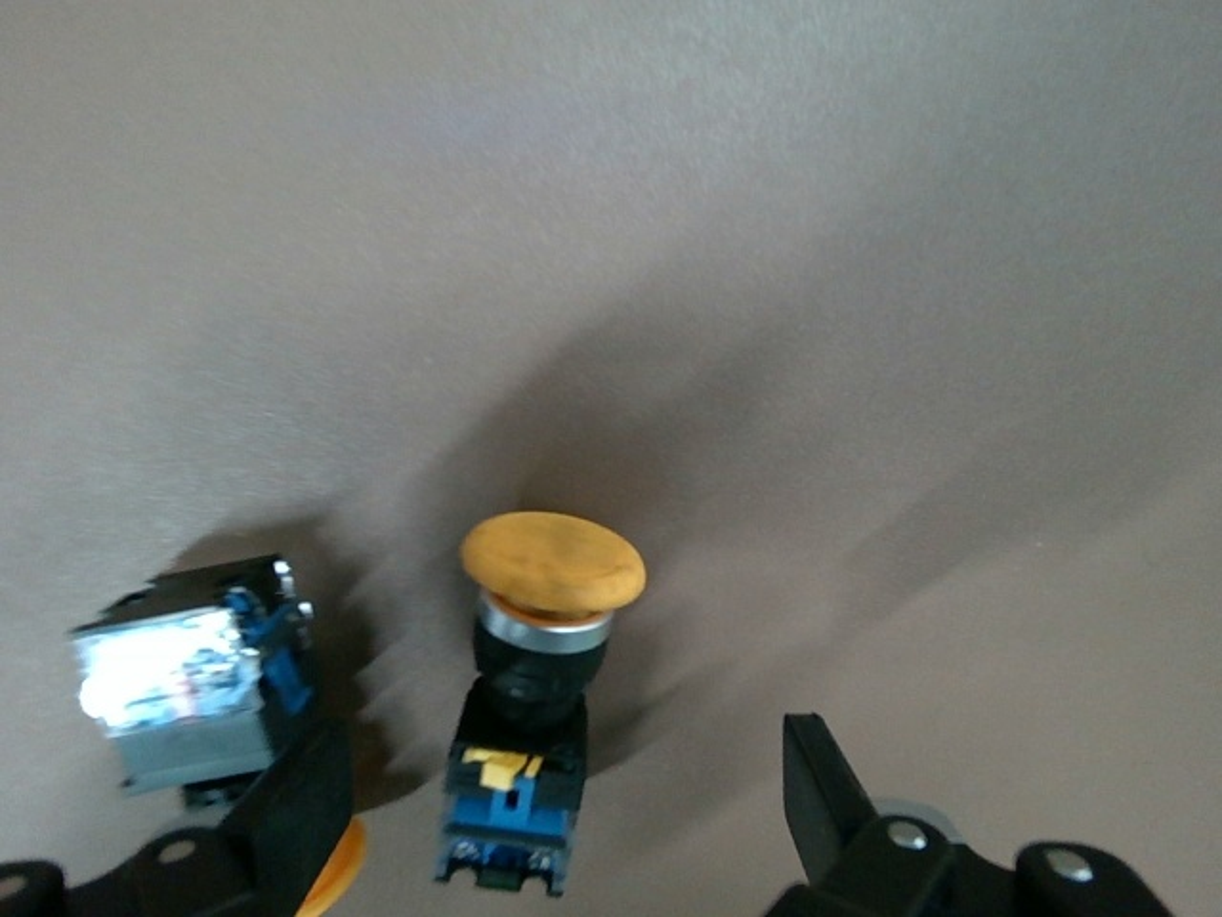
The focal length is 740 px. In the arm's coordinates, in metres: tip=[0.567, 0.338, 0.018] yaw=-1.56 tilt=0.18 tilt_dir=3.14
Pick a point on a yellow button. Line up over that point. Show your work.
Yellow button: pixel (562, 564)
Where the gripper would land: (566, 730)
Error right in the picture ≈ 0.000 m
Error up in the picture ≈ 0.042 m
Picture right, in the arm's axes = (cos(yaw), sin(yaw)) = (cos(-1.56), sin(-1.56)) = (0.011, -1.000)
Picture up, in the arm's axes = (-sin(yaw), cos(yaw)) = (1.000, 0.011)
Move = error right × picture right + error up × picture up = 0.000 × (0.011, -1.000) + 0.042 × (1.000, 0.011) = (0.042, 0.000) m
Goal = tip + move = (0.567, 0.338) + (0.042, 0.000) = (0.609, 0.338) m
Distance to move = √(0.042² + 0.000²) = 0.042 m
Lined up before moving (within 0.02 m)? 0.042 ≥ 0.02, so no
